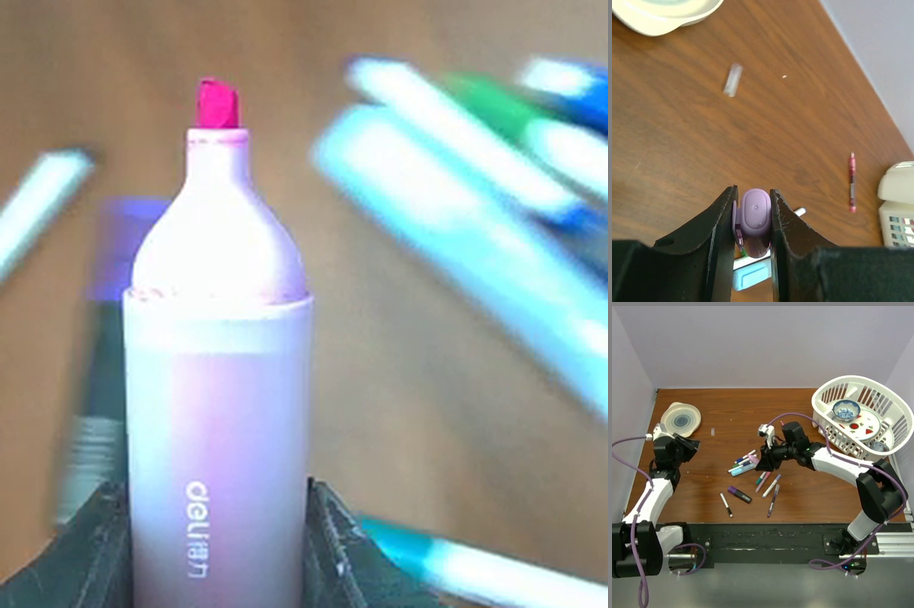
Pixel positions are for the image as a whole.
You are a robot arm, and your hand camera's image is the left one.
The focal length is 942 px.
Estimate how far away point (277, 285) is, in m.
0.11
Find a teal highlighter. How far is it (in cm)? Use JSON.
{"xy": [508, 282], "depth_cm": 23.5}
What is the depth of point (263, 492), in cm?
12.2
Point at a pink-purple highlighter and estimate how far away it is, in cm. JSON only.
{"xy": [215, 430], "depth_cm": 11.8}
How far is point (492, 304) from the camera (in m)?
0.24
